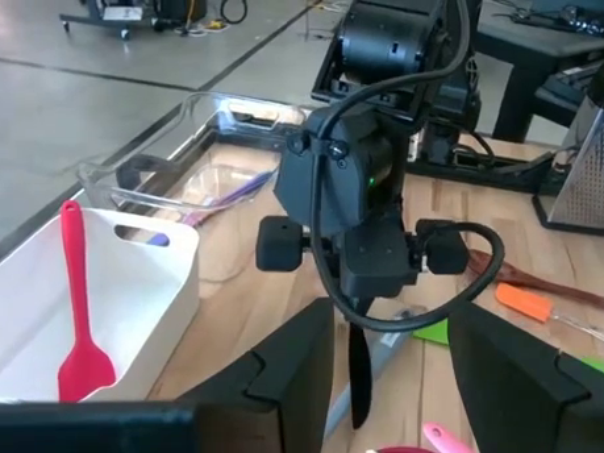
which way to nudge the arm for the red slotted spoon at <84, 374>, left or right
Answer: Left, no doubt.
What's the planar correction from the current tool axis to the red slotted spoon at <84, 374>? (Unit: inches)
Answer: You'd move 8.7 in left and 6.1 in down.
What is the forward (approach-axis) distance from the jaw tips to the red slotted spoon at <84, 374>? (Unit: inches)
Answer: 6.9 in more.
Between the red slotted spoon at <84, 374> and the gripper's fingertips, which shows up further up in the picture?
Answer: In the picture, the gripper's fingertips appear further up.
